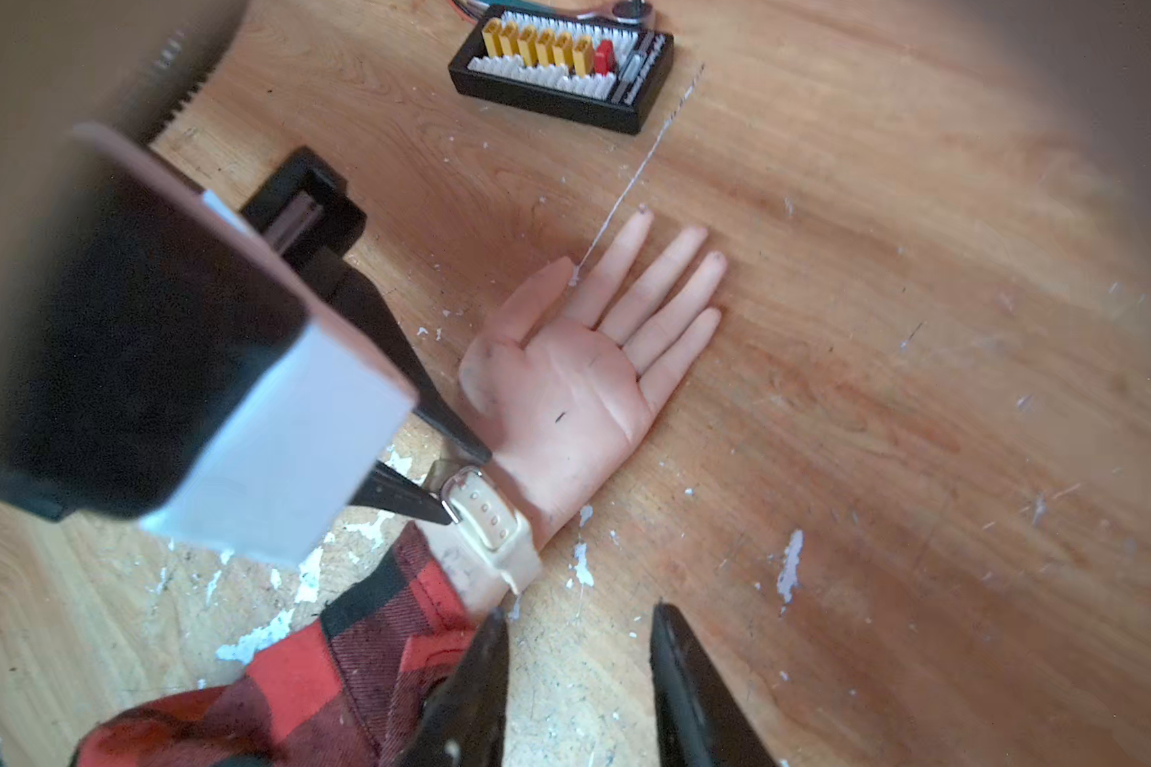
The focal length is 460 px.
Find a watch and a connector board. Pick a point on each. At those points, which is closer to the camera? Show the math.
Watch: at (495, 529), depth ≈ 16.9 cm
Connector board: at (549, 65), depth ≈ 30.7 cm
Comparison: 16.9 < 30.7
Answer: watch
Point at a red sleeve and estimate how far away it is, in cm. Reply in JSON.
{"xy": [315, 721], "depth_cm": 14.7}
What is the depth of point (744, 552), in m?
0.200
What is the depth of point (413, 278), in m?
0.280
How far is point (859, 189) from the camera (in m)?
0.259
